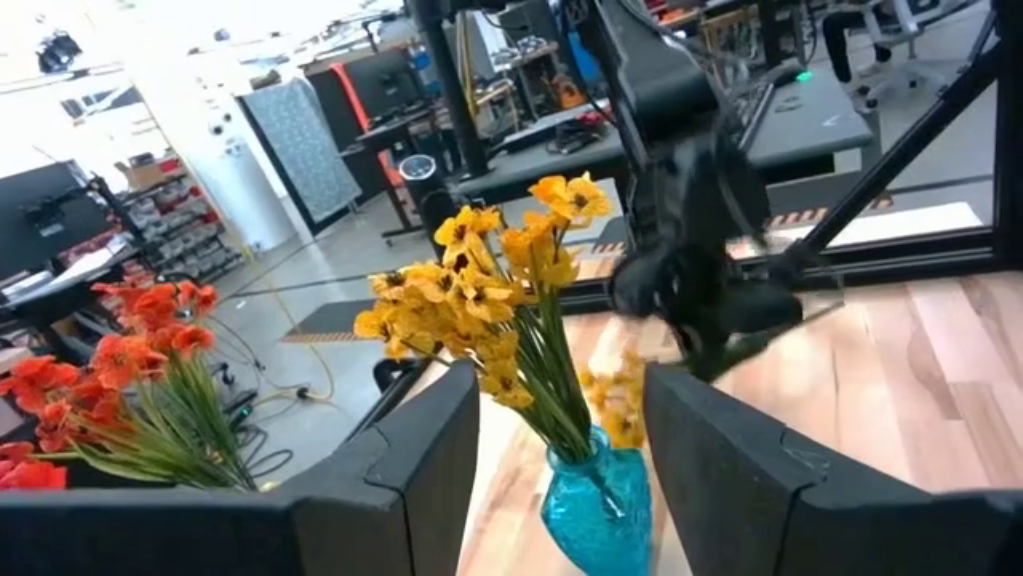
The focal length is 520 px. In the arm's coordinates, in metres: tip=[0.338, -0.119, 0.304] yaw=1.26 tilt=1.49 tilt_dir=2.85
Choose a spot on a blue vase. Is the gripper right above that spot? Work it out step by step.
Blue vase: pixel (592, 496)
Where the gripper would land: below the picture
Error right in the picture: about -0.022 m
Error up in the picture: about 0.179 m
Picture right, in the arm's axes = (cos(yaw), sin(yaw)) = (cos(1.26), sin(1.26)) = (0.306, 0.952)
Picture up, in the arm's axes = (-sin(yaw), cos(yaw)) = (-0.952, 0.306)
Move = error right * picture right + error up * picture up = -0.022 * (0.306, 0.952) + 0.179 * (-0.952, 0.306) = (-0.177, 0.034) m
New position = tip + move = (0.338, -0.119) + (-0.177, 0.034) = (0.161, -0.085) m
Distance to move = sqrt((-0.177)^2 + 0.034^2) = 0.180 m
Lined up (within 0.02 m)? 0.180 >= 0.02, so no
